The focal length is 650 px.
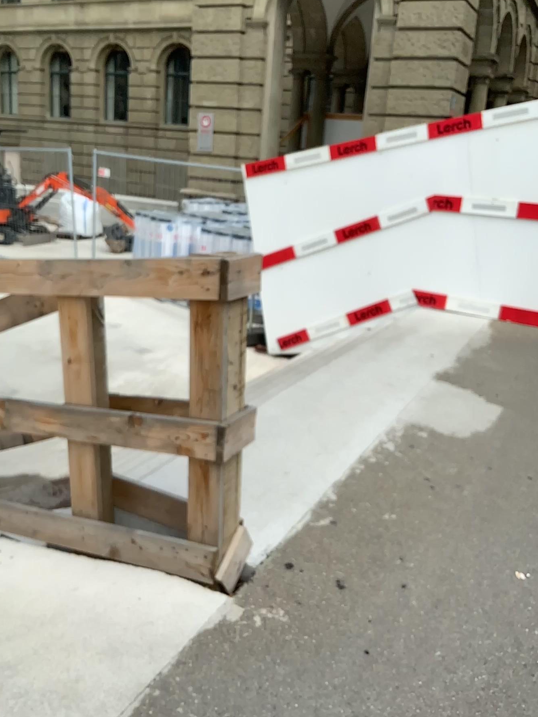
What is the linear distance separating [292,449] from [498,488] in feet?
3.19

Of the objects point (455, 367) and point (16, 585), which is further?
point (455, 367)

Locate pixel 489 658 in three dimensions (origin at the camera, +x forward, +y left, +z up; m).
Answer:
(2.01, -0.67, -0.91)

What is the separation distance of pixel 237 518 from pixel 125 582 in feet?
1.41

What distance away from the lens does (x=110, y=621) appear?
2019mm

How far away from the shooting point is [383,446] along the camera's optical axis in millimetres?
3356

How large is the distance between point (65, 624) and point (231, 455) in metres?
0.72

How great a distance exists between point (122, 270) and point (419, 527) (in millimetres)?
1556

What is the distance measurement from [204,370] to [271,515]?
2.82 feet

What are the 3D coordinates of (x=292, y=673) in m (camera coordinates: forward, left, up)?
(1.87, -0.07, -0.89)

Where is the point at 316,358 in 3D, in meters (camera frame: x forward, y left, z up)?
(4.61, -0.33, 0.00)

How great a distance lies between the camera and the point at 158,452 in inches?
88.0

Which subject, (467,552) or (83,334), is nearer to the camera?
(83,334)

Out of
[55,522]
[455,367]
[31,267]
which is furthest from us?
[455,367]

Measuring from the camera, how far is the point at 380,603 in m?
2.19

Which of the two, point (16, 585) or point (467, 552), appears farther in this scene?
point (467, 552)

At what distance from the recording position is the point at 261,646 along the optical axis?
76.9 inches

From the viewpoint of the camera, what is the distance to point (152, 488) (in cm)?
246

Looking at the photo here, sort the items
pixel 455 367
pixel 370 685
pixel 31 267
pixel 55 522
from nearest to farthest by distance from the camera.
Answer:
pixel 370 685 → pixel 31 267 → pixel 55 522 → pixel 455 367

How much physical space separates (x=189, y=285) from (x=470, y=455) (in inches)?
79.1

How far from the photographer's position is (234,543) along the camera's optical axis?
224 centimetres

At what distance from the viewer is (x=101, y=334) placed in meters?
2.28

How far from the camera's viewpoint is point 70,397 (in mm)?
2331
